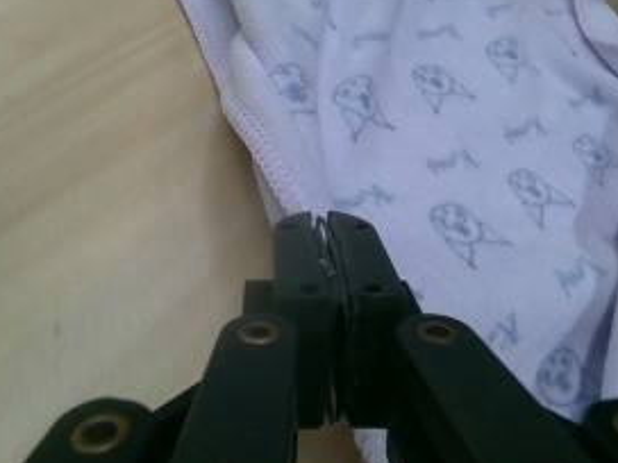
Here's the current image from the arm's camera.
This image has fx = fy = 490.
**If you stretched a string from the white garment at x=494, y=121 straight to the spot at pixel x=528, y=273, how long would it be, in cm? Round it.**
8 centimeters

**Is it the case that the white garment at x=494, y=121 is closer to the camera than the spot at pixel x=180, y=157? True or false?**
false

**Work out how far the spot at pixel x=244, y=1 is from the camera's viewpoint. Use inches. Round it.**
7 inches

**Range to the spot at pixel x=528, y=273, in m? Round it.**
0.17 meters

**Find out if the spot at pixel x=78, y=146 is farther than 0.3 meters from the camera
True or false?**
false

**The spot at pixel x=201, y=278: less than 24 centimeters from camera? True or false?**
true

